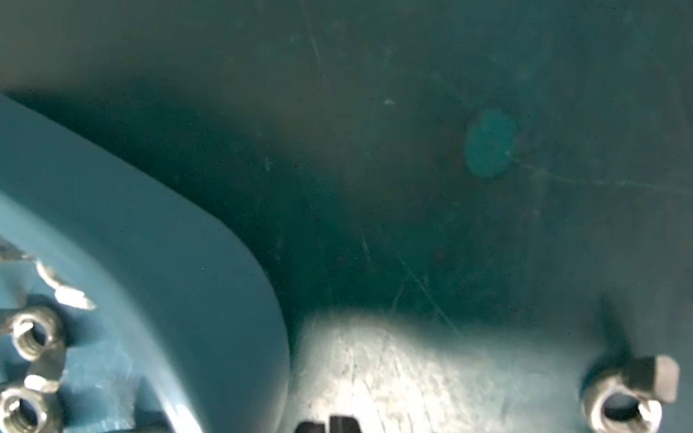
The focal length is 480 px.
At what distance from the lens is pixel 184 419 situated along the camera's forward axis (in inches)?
2.57

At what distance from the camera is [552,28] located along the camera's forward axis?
0.12 m

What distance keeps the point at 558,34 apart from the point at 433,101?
0.100ft

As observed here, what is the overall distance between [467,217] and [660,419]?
0.06 metres

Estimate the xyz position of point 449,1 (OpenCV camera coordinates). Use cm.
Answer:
(2.4, -4.9, 11.7)

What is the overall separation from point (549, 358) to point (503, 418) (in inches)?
0.74

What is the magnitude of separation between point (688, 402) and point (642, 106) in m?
0.07

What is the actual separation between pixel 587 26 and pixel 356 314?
85mm

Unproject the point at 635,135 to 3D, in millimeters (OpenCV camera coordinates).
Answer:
(64, -17, 116)

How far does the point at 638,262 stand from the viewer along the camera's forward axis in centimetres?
12.0

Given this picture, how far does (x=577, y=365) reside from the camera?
0.12 metres

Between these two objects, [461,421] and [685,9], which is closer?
[685,9]

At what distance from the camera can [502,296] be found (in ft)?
0.41

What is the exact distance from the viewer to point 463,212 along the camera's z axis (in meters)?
0.12

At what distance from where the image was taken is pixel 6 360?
145 mm

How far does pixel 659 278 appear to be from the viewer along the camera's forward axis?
0.392 ft

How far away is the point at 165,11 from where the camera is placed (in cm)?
12.7

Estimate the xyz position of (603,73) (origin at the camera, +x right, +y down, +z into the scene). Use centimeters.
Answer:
(5.7, -3.1, 11.5)

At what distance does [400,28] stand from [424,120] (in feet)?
0.07
